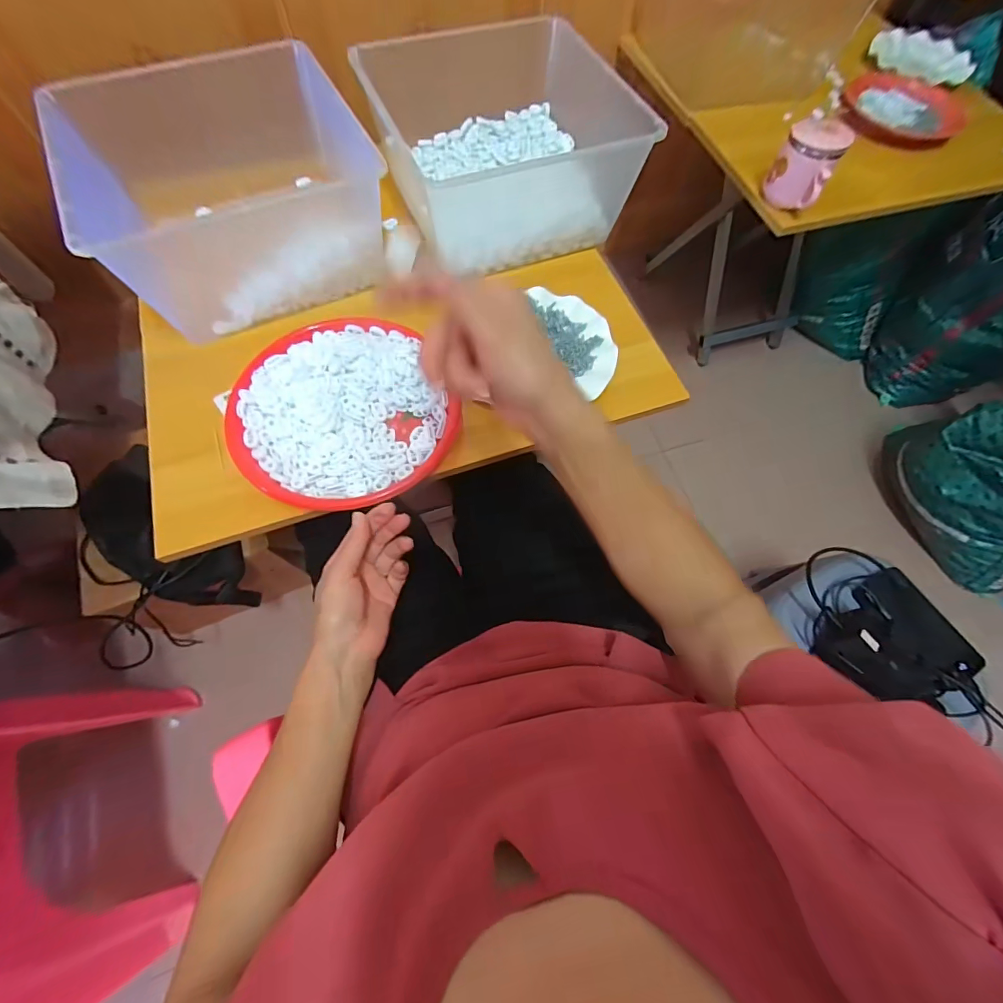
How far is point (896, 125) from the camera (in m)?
0.785
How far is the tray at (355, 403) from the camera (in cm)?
48.0
